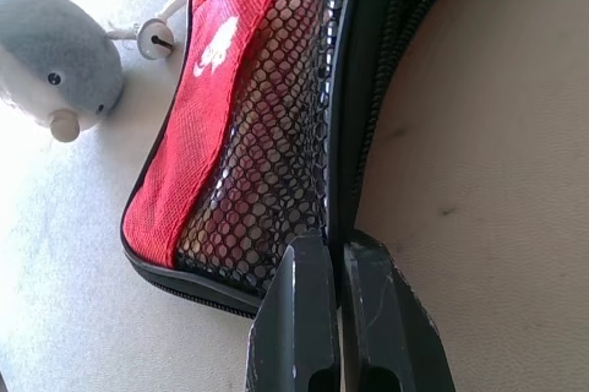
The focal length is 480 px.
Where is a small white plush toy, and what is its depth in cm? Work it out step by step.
Position in the image: (41, 55)
Edges: (9, 102), (81, 9)
Apparent size = √((81 - 9)² + (102 - 9)²) = 118 px
True size ≈ 6.3 cm
Depth = focal length × true size / apparent size = 480 × 6.3 / 118 = 25.6 cm
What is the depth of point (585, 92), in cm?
10.9
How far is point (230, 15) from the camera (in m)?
0.16
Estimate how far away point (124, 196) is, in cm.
24.2
